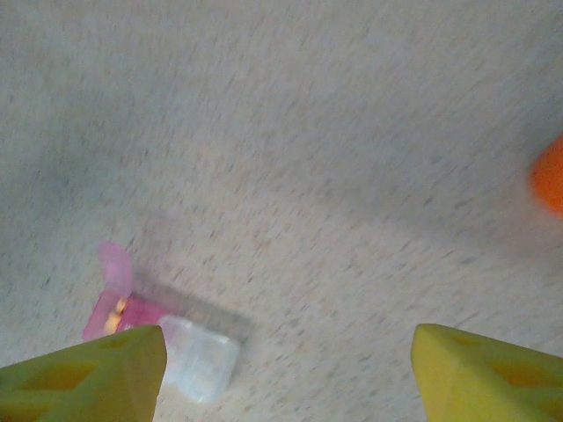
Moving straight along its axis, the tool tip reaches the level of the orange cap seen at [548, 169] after 0.13m.
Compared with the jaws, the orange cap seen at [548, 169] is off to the right.
